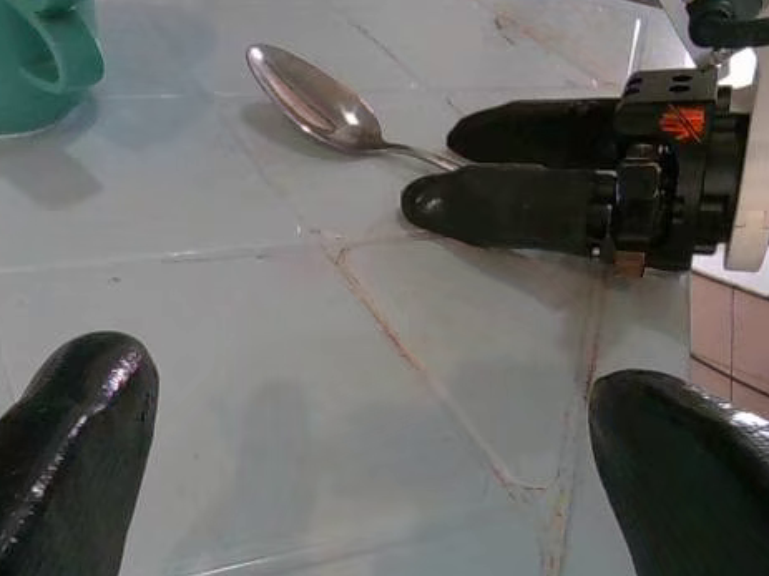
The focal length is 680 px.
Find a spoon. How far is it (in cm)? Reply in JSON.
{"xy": [326, 110], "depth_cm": 26.6}
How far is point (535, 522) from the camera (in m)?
0.165
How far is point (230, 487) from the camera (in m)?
0.162
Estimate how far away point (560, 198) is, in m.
0.218
